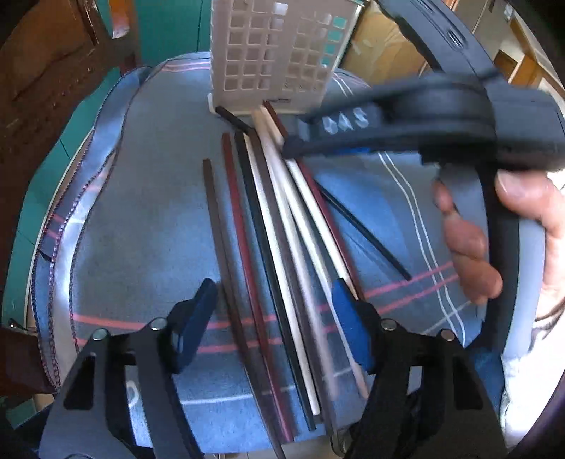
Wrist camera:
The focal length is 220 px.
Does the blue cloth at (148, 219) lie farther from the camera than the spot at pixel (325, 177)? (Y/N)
N
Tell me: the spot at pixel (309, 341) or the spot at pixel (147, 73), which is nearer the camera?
spot at pixel (309, 341)
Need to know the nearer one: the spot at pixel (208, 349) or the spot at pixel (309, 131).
spot at pixel (208, 349)
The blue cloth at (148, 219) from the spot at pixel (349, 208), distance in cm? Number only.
16.3
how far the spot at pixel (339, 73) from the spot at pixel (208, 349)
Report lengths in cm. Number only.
45.2
